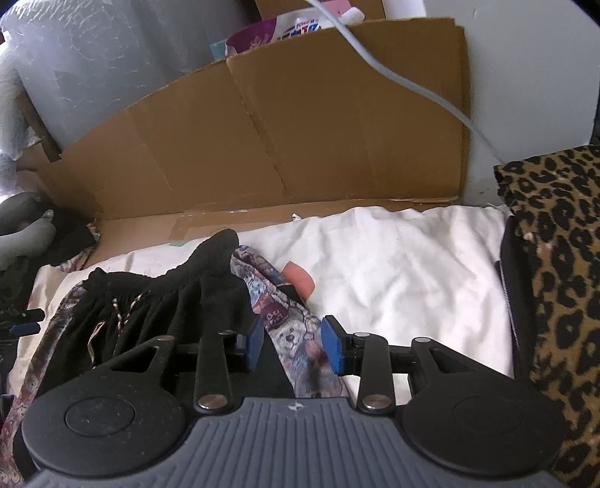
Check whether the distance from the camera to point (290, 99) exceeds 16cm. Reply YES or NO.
YES

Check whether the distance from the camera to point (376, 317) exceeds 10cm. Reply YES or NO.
YES

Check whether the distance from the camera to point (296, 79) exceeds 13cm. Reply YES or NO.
YES

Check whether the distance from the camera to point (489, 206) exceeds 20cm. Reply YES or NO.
YES

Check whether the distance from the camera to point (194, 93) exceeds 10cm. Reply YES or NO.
YES

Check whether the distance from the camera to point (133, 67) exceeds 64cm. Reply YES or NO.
NO

